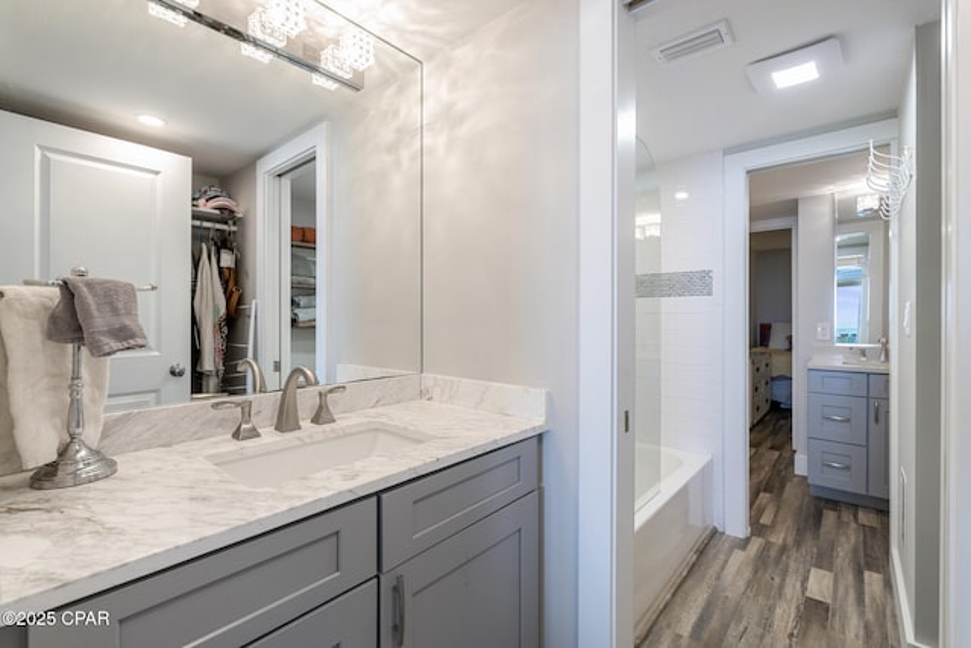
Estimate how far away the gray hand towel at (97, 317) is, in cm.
83.9
